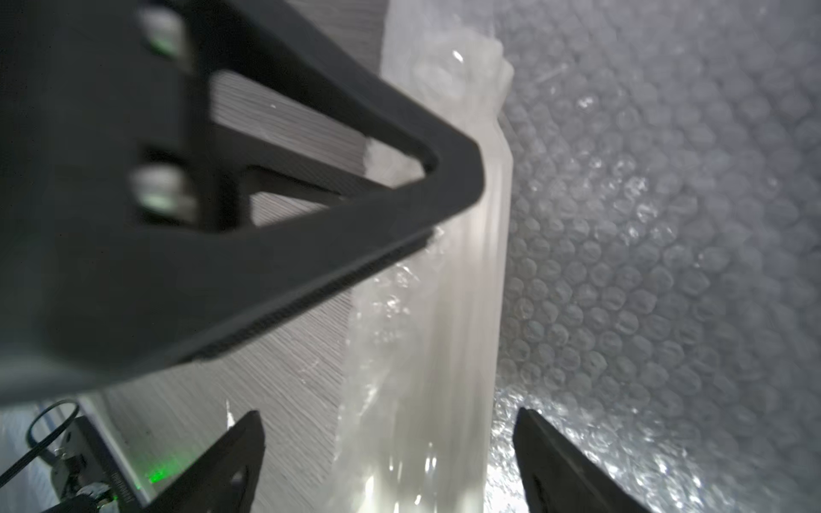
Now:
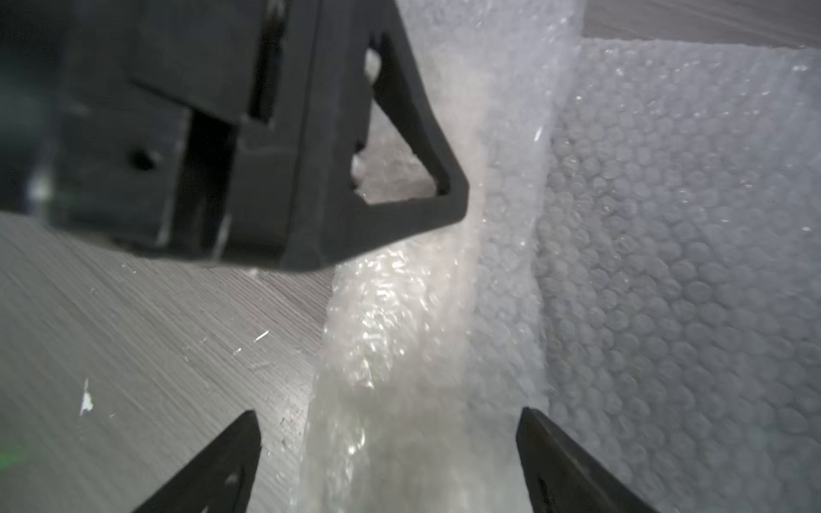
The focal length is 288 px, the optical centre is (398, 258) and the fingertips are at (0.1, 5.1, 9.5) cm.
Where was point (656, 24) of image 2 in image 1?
out of view
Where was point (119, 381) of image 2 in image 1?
[252, 402]
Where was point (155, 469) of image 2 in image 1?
[292, 481]
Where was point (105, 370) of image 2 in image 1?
[240, 392]
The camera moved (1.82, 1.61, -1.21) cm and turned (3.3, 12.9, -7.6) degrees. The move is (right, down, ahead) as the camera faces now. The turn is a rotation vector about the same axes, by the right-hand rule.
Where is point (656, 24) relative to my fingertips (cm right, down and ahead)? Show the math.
Match in image 1: out of view, so can't triangulate
Depth by eye ≈ 16.1 cm
Right of the camera ≈ 14.5 cm
Down from the camera ≈ -12.3 cm
Offset = (right, down, depth) − fingertips = (14.5, -12.3, 16.1) − (0.1, 5.1, 9.5) = (14.4, -17.4, 6.6) cm
Is that point where the fingertips would close? no
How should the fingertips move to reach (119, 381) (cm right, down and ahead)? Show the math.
Match in image 1: (252, 402)
Lens distortion: small, but non-square pixels can throw off triangulation
Depth by eye ≈ 18.1 cm
Right of the camera ≈ -17.6 cm
Down from the camera ≈ 7.2 cm
Offset = (right, down, depth) − fingertips = (-17.6, 7.2, 18.1) − (0.1, 5.1, 9.5) = (-17.7, 2.1, 8.6) cm
Is that point where the fingertips would close? no
